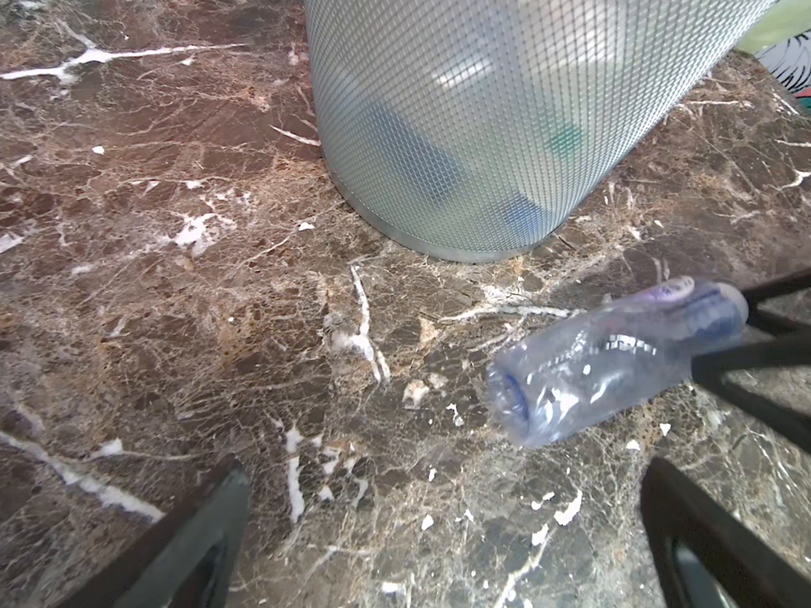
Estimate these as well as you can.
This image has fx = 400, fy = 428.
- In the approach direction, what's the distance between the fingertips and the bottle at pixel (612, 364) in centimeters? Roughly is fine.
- 10 centimeters.
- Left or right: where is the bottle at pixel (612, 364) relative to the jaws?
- Confirmed: right.
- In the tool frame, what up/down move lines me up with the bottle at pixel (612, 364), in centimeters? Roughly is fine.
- Move 5 centimeters down.
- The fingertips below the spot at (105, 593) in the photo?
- No.
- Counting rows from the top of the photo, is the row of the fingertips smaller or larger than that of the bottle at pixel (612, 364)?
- The row number is larger for the fingertips.
